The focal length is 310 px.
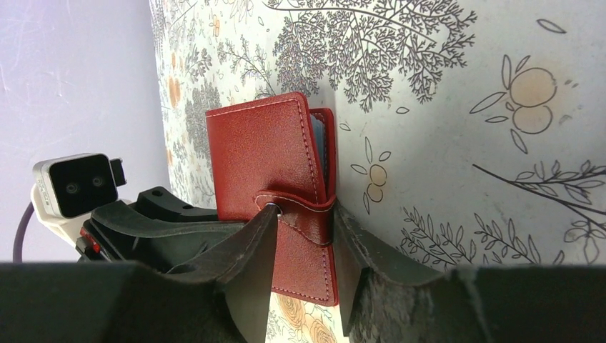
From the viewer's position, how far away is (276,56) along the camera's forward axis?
18.0cm

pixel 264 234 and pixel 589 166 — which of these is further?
pixel 264 234

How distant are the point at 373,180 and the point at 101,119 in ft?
1.919

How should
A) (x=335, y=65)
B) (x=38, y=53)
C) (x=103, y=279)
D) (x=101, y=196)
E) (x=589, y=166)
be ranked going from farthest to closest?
(x=38, y=53)
(x=101, y=196)
(x=335, y=65)
(x=589, y=166)
(x=103, y=279)

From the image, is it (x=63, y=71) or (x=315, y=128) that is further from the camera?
(x=63, y=71)

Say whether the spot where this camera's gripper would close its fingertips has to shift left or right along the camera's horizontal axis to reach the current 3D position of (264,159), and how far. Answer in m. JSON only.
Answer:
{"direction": "left", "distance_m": 0.020}

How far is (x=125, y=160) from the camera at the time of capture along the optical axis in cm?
58.8

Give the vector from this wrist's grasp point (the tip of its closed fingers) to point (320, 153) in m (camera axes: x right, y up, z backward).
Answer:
(0.008, 0.029, 0.003)

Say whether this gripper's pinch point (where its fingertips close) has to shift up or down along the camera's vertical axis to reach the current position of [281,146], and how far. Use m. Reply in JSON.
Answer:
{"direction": "up", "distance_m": 0.032}

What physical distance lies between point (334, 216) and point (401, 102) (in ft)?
0.188

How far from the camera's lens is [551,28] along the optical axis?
0.235 feet

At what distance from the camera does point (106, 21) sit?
0.512m

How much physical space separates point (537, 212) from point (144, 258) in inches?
8.26

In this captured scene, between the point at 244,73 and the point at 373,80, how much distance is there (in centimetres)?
13.1

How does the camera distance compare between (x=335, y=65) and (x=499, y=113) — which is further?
(x=335, y=65)

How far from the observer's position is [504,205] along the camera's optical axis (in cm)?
8.6

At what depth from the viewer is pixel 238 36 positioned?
221 mm

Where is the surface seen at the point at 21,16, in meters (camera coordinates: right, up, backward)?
(-0.426, 0.238, -0.461)

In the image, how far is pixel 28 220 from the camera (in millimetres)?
536

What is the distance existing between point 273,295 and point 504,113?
0.683 feet

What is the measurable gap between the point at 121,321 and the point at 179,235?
0.168 meters

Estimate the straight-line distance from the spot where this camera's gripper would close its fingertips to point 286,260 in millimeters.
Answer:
29

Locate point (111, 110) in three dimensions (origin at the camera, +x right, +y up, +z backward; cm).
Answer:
(-35.0, 11.7, -55.2)

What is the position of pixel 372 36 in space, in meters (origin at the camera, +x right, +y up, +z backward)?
(0.026, 0.053, -0.117)

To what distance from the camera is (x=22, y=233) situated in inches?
21.05

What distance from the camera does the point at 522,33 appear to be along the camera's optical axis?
0.076 m

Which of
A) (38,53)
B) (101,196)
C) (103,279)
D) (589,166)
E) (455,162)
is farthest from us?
(38,53)
